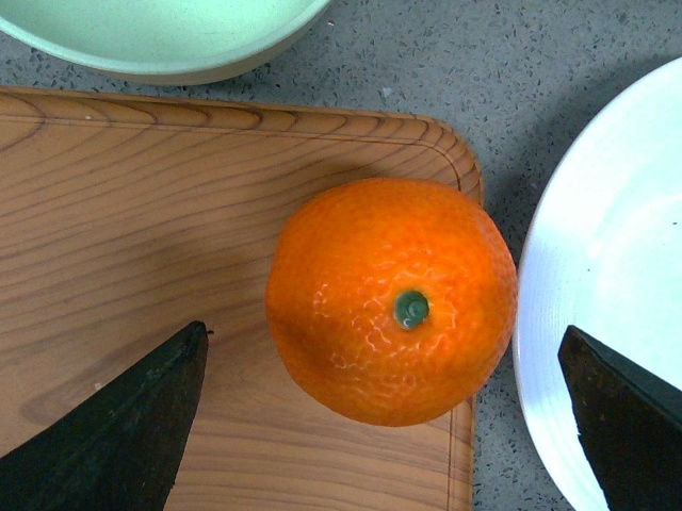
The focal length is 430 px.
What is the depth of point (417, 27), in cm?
18.3
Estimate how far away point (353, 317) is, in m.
0.10
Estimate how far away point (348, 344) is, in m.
0.10
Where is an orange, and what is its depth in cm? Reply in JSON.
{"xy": [391, 290], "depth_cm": 10.1}
